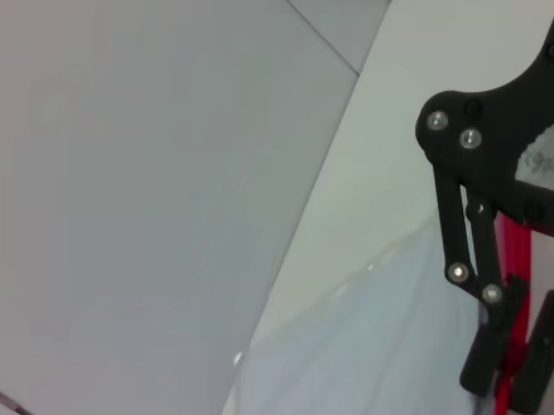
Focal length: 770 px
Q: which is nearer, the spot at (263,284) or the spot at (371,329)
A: the spot at (371,329)
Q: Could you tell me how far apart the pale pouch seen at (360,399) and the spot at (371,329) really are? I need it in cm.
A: 4.7 cm
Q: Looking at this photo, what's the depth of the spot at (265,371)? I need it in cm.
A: 52.3 cm
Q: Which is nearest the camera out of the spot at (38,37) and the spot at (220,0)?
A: the spot at (38,37)
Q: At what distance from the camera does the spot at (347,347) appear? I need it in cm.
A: 46.4 cm
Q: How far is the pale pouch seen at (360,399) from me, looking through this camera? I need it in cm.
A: 42.3 cm
